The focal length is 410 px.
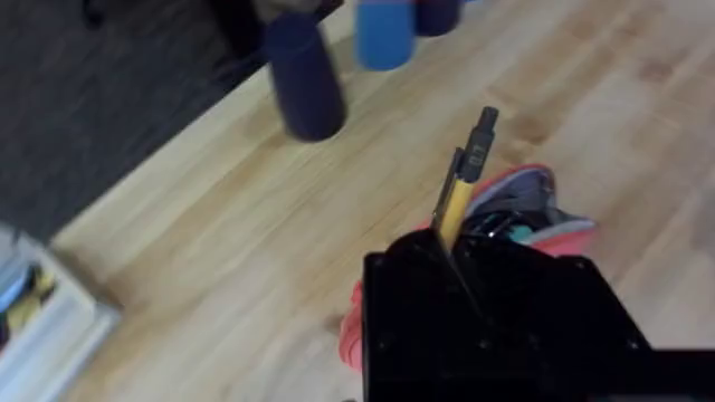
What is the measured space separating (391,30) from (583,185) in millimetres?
257

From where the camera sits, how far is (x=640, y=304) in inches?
14.03

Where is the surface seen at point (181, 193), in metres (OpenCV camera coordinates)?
(-0.193, -0.013, 0.455)

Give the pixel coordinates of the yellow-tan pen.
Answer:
[457,190]

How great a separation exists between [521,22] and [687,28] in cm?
18.2

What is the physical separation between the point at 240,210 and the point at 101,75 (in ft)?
5.623

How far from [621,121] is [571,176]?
89mm

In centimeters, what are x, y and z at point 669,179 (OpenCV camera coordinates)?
(30.9, -2.5, 39.8)

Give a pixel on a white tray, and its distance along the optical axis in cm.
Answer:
(45, 325), 37.9 cm

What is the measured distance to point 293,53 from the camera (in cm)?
35.7

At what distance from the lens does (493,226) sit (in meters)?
0.366

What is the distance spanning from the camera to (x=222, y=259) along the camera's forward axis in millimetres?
419

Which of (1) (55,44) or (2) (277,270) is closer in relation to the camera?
(2) (277,270)

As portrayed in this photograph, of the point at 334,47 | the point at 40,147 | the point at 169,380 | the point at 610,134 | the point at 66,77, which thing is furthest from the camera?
the point at 66,77

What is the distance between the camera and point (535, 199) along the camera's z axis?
14.17 inches

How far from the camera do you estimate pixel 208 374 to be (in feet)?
1.238

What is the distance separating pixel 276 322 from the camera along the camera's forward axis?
15.27 inches

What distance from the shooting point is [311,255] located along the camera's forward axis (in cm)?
41.0

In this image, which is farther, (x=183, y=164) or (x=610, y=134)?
(x=183, y=164)
